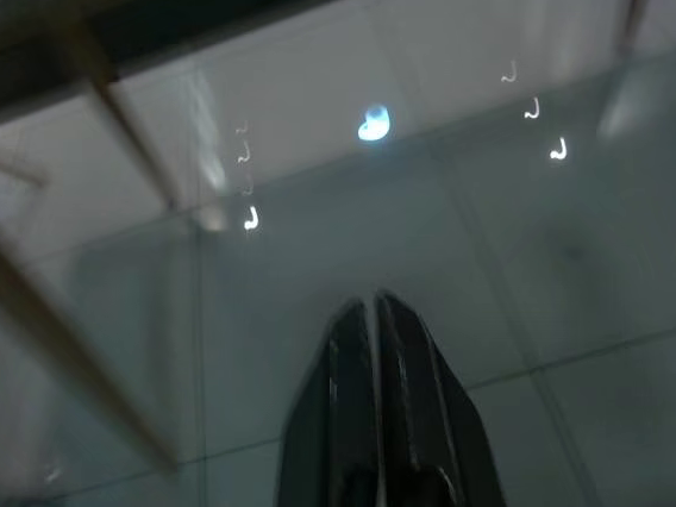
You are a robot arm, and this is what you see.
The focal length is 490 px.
**Can you tell how far the point at (239, 450) is from the camera, in centimeters?**
82.5

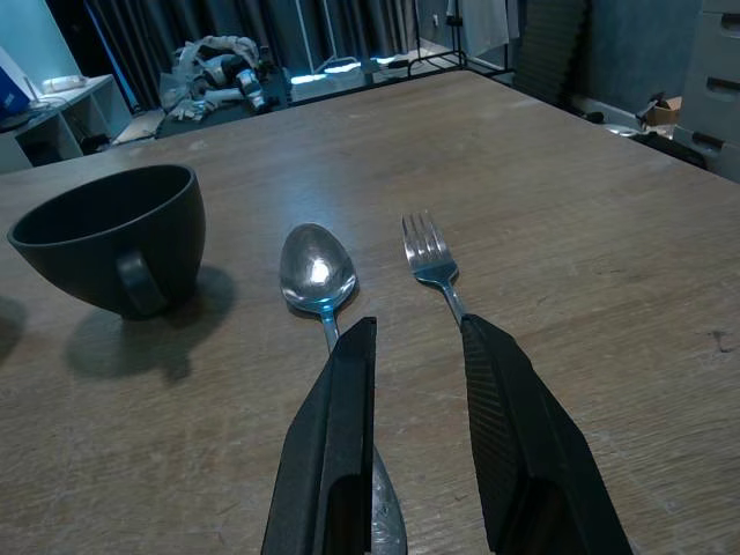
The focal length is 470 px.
**Can you tell how far the point at (149, 435) is from the camera, in centimeters?**
19.1

